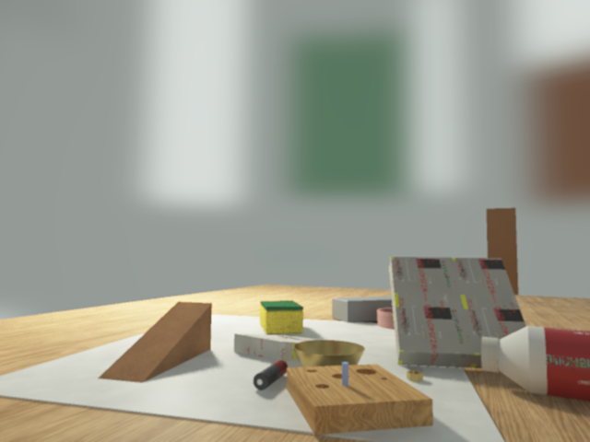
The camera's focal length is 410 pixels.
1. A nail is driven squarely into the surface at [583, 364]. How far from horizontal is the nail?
13°
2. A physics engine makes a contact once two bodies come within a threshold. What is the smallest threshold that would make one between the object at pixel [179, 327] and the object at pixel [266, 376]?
3.9 inches
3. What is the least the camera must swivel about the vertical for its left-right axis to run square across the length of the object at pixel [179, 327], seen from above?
14°
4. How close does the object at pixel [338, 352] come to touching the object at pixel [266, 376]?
0.6 inches
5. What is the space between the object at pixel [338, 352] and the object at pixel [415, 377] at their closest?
1.7 inches
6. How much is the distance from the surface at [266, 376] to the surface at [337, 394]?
3.3 inches
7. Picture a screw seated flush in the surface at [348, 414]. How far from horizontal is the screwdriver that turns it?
0°
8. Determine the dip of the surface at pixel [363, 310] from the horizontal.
90°
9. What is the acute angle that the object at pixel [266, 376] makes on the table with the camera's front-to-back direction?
19°
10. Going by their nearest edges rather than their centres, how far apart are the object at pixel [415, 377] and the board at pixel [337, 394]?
1.3 inches
